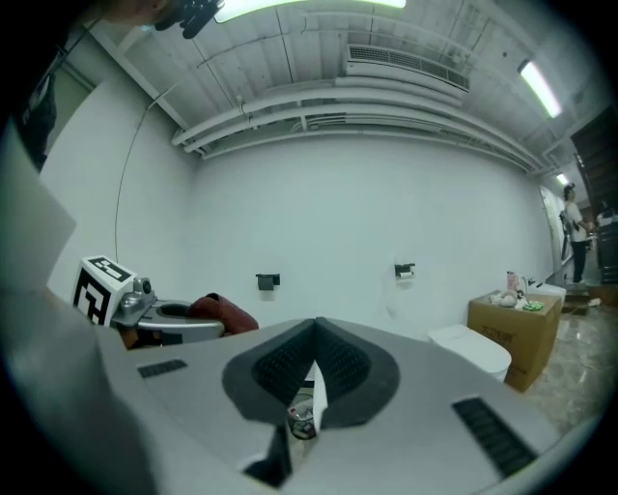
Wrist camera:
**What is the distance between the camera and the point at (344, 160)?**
The depth is 130.3 cm.

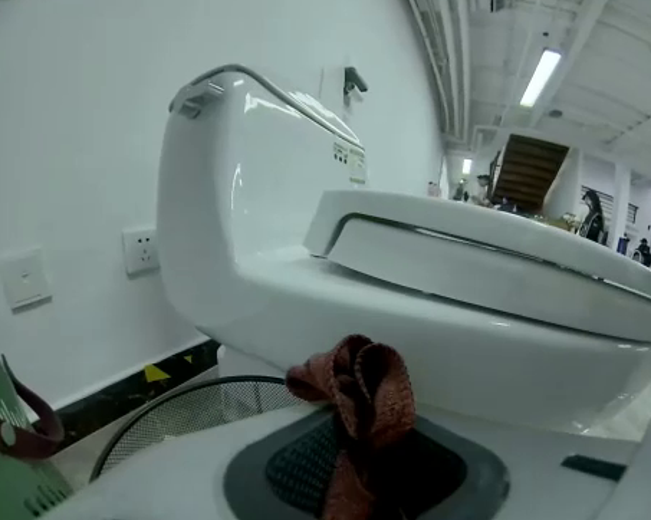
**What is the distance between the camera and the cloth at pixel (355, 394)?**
The depth is 8.5 cm.

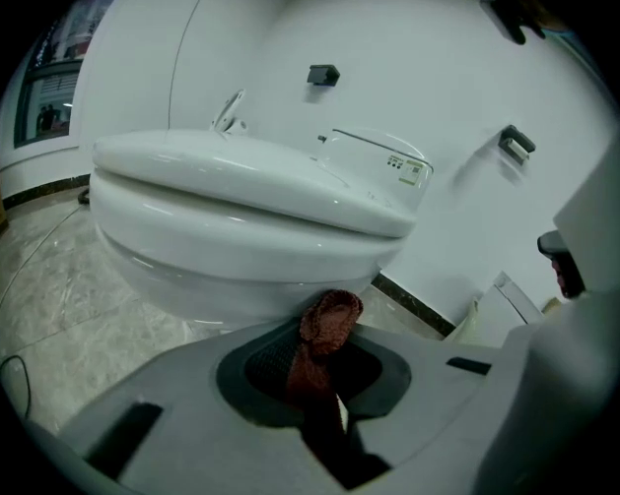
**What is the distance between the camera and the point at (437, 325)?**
The depth is 67.7 cm.

